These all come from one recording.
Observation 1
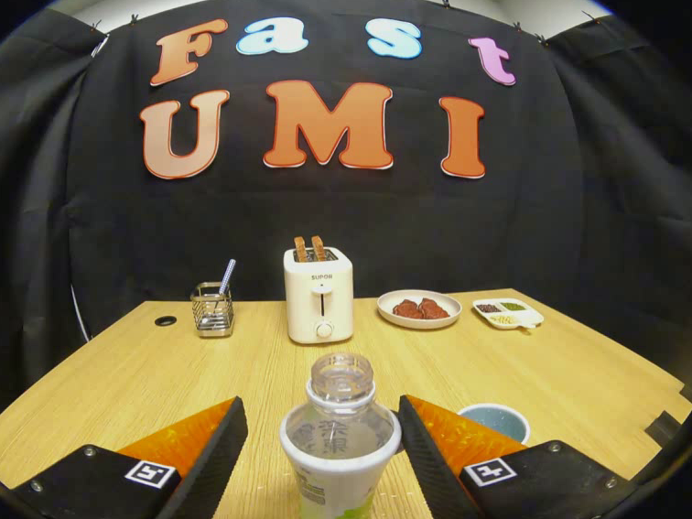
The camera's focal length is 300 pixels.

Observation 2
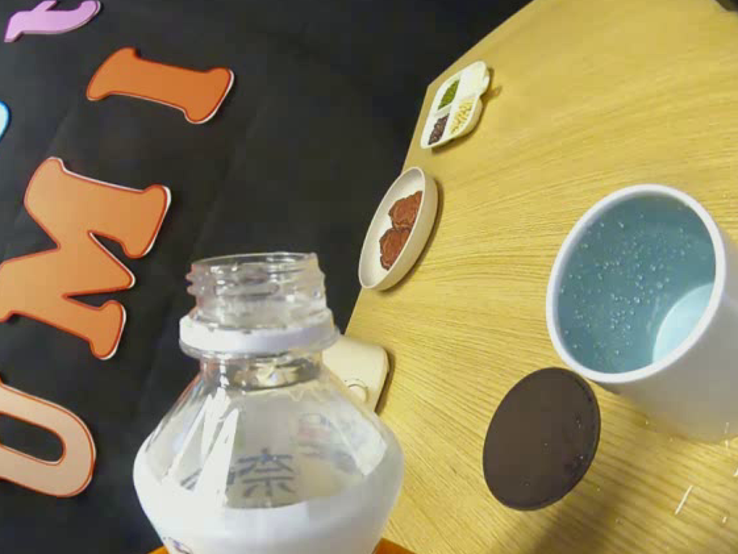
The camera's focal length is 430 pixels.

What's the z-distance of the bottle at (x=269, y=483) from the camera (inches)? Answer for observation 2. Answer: In camera coordinates, the bottle at (x=269, y=483) has a depth of 2.7 inches.
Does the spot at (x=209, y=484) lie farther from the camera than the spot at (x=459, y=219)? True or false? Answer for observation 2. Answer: False.
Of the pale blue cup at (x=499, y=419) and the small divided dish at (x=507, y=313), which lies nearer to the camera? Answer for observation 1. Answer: Comparing the pale blue cup at (x=499, y=419) with the small divided dish at (x=507, y=313), the nearer to the camera is the pale blue cup.
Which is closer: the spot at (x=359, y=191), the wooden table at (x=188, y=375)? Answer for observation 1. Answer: Comparing the spot at (x=359, y=191) with the wooden table at (x=188, y=375), the nearer to the camera is the wooden table at (x=188, y=375).
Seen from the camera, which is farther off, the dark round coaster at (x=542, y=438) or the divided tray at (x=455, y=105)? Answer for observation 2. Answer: Given the dark round coaster at (x=542, y=438) and the divided tray at (x=455, y=105), the farther one from the lens is the divided tray.
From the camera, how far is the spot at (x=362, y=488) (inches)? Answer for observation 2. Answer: Looking through the camera, the spot at (x=362, y=488) is about 2.9 inches away.
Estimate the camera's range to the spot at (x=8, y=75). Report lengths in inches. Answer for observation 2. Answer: In camera coordinates, the spot at (x=8, y=75) has a depth of 21.9 inches.
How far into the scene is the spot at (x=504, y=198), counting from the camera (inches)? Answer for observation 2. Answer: The range from the camera to the spot at (x=504, y=198) is 14.7 inches.
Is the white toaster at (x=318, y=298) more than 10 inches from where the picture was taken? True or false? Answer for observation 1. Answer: True.
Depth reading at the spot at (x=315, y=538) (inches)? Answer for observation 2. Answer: From where the picture was taken, the spot at (x=315, y=538) is about 2.5 inches away.
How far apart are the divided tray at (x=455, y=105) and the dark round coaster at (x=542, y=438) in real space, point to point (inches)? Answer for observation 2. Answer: The vector from the divided tray at (x=455, y=105) to the dark round coaster at (x=542, y=438) has a length of 18.9 inches.
